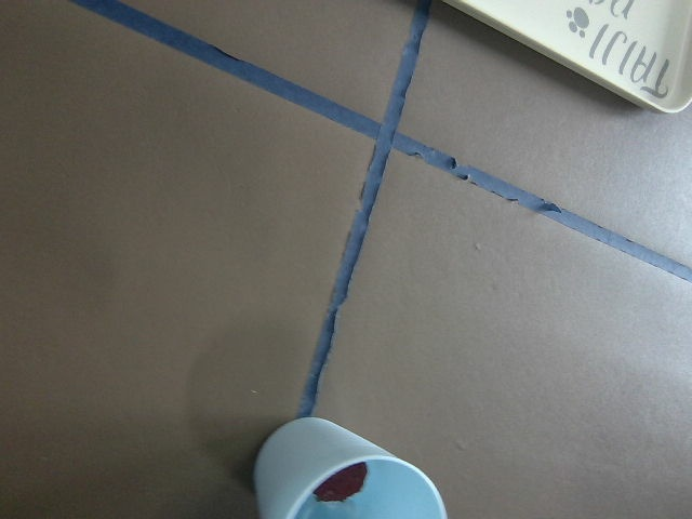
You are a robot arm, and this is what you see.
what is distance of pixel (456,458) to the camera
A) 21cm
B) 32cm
B
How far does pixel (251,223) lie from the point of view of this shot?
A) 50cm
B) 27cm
B
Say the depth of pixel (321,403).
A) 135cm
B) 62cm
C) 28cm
C
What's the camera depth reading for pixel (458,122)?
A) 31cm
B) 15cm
A
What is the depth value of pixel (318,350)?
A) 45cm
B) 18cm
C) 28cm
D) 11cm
C
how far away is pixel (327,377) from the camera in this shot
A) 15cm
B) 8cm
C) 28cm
C
